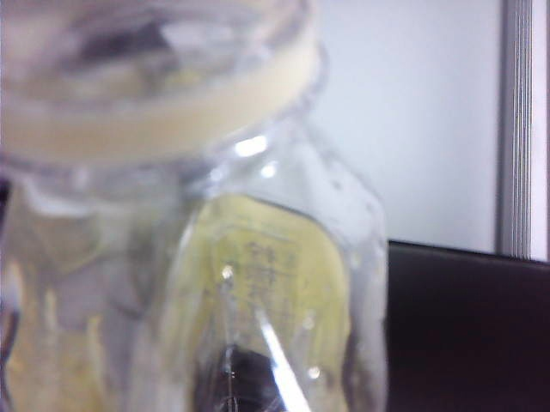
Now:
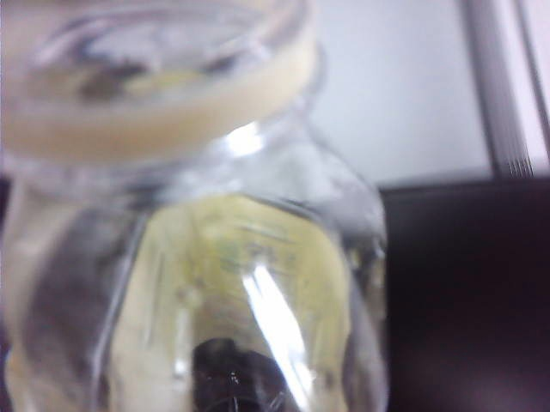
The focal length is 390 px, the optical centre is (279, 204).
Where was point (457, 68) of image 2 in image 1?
[485, 146]
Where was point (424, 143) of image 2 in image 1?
[440, 206]
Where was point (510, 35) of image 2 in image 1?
[539, 130]
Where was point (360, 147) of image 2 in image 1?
[382, 193]
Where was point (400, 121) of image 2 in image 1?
[423, 180]
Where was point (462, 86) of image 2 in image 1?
[485, 163]
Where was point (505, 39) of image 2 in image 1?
[534, 132]
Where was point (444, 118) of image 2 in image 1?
[463, 188]
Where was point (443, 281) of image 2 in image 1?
[440, 339]
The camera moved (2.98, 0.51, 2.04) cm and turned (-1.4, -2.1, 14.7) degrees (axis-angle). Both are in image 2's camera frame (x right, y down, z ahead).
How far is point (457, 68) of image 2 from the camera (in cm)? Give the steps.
Same point in image 1: (485, 146)
Lens distortion: small
Without the rotation = (485, 146) rotated by (1.4, 2.1, -14.7) degrees = (481, 81)
Disparity in x = 481 − 457 = 24 px
Pixels from centre = 481 − 279 = 202 px
Depth = (focal length × move right − pixels from centre × move ahead) ÷ disparity = (390 × 2.98 − 202 × 2.04) ÷ 24 = (1162.2 − 412.08) ÷ 24 = 750.12 ÷ 24 = 31.3 cm
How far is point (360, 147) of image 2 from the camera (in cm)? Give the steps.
Same point in image 1: (382, 193)
Lens distortion: small
Without the rotation = (382, 193) rotated by (1.4, 2.1, -14.7) degrees = (390, 155)
Disparity in x = 390 − 360 = 30 px
Pixels from centre = 390 − 279 = 111 px
Depth = (focal length × move right − pixels from centre × move ahead) ÷ disparity = (390 × 2.98 − 111 × 2.04) ÷ 30 = (1162.2 − 226.44) ÷ 30 = 935.76 ÷ 30 = 31.2 cm
